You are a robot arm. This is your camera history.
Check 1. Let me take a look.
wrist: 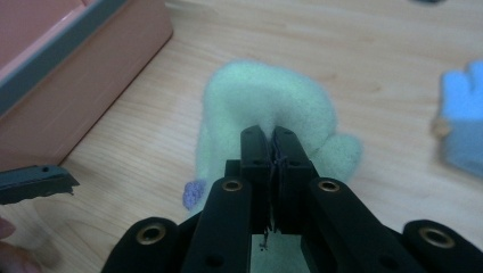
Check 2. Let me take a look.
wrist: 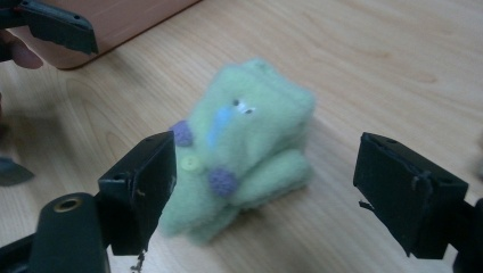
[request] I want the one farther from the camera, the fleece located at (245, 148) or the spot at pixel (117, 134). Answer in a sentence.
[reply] The farther one is the spot at pixel (117, 134).
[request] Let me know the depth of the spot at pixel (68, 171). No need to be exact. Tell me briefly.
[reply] 19 centimetres or so.
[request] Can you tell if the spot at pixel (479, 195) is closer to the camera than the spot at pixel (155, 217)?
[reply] no
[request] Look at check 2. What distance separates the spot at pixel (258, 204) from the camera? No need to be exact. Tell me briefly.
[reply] Depth: 16 centimetres.
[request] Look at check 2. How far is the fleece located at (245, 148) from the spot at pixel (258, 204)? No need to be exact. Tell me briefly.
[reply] Straight line: 4 centimetres.
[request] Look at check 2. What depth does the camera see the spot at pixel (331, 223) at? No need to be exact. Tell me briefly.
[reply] Around 15 centimetres.
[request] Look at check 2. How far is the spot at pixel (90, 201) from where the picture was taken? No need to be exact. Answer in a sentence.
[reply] I'd say 6 centimetres.
